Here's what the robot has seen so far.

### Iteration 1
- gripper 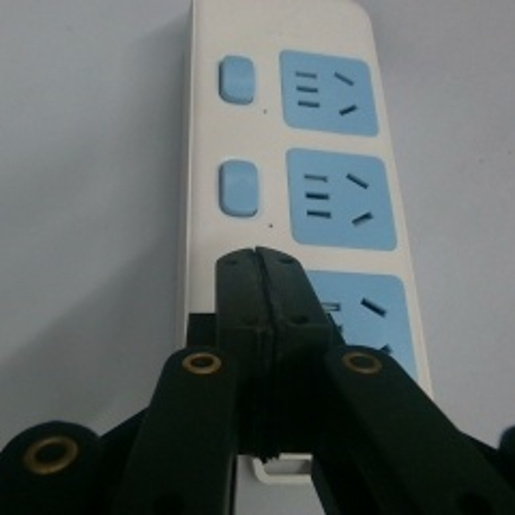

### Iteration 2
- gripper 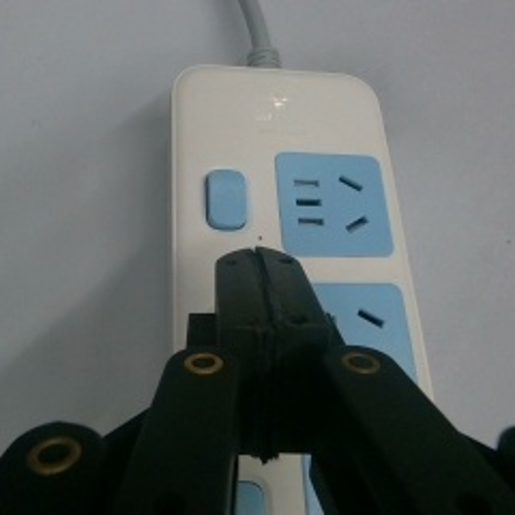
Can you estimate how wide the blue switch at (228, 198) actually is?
About 1.1 cm across.

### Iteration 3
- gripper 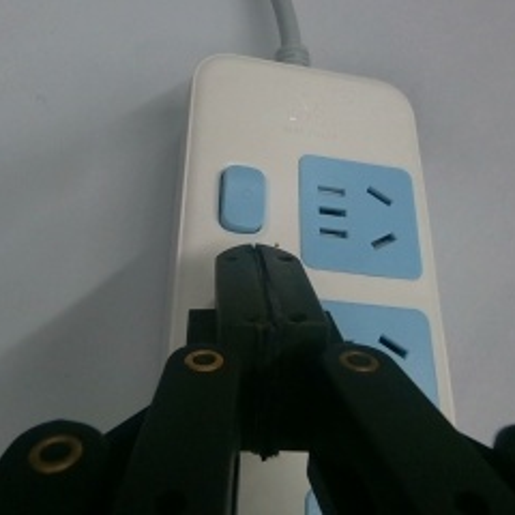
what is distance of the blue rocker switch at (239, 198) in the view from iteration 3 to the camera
12.1 cm.
